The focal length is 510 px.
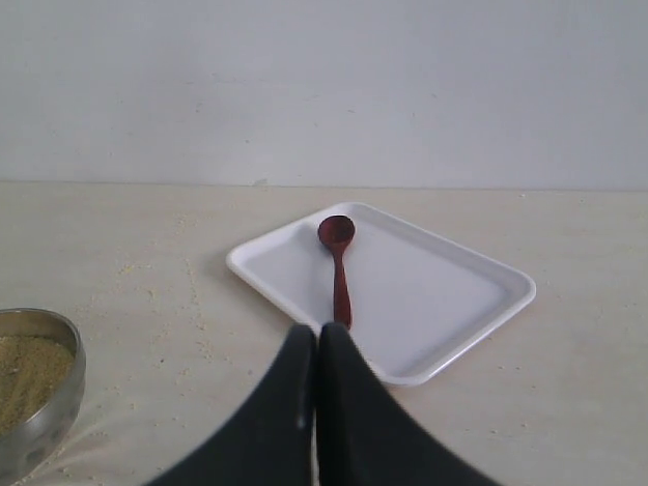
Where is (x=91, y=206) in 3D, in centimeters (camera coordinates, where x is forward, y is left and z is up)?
(69.3, 31.4, 4.9)

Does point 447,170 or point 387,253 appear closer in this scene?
point 387,253

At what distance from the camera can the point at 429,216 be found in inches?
24.15

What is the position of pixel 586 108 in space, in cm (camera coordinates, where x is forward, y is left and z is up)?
(59.3, -30.3, 15.6)

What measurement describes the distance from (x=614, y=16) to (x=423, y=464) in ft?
2.019

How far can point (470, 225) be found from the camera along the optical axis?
23.14 inches

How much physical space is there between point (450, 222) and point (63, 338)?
412 mm

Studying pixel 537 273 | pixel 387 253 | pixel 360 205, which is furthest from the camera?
pixel 360 205

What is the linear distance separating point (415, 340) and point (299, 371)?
1.136 ft

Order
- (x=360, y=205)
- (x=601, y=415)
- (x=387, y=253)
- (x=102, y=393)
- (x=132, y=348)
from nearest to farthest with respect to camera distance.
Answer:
1. (x=601, y=415)
2. (x=102, y=393)
3. (x=132, y=348)
4. (x=387, y=253)
5. (x=360, y=205)

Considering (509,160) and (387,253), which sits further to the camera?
(509,160)

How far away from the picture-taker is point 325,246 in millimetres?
560

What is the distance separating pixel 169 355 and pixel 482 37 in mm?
467

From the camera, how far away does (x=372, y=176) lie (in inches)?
26.97

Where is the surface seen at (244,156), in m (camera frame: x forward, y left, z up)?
(0.701, 0.110, 0.119)

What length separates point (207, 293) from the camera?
50.0cm

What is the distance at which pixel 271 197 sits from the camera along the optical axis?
68.6 cm

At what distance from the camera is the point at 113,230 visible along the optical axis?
62.6 centimetres

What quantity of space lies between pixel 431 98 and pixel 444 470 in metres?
0.598

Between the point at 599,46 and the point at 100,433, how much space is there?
0.603 meters

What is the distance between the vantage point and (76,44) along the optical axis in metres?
0.653

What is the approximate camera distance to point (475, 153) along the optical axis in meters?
0.645

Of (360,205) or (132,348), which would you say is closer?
(132,348)
